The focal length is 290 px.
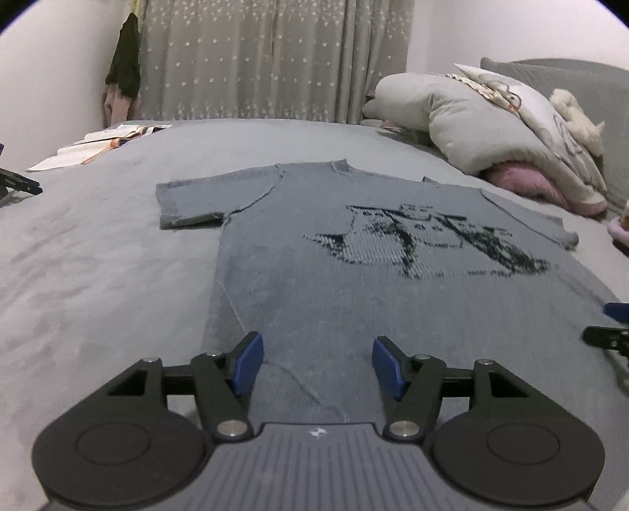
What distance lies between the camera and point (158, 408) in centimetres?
6.2

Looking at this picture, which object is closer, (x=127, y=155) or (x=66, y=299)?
(x=66, y=299)

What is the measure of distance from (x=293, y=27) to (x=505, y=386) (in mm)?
2581

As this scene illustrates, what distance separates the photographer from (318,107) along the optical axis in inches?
84.45

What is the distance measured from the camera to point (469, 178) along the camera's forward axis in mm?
650

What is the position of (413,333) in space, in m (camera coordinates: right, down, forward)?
(0.059, 0.037, 0.170)

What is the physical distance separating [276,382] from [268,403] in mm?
13

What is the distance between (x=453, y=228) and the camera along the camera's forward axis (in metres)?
0.317

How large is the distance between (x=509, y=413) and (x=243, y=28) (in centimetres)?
260.1

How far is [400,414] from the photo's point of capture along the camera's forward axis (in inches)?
2.59

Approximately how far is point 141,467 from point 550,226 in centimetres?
59.0

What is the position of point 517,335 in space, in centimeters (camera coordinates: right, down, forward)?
(14.3, 4.4, 17.0)

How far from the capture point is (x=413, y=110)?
0.898m

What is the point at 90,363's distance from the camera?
121 millimetres

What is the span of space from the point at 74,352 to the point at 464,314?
0.255 meters

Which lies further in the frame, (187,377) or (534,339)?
(534,339)

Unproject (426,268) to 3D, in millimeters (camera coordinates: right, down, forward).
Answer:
(91, -4, 232)

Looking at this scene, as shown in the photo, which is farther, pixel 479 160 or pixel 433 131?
pixel 433 131

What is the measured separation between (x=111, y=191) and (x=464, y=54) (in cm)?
239.1

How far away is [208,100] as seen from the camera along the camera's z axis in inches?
76.12

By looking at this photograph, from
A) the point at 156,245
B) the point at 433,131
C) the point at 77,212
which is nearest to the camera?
the point at 156,245

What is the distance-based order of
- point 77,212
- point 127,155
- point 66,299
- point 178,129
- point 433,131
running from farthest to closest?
point 178,129 > point 433,131 > point 127,155 > point 77,212 > point 66,299

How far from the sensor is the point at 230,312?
0.171 meters
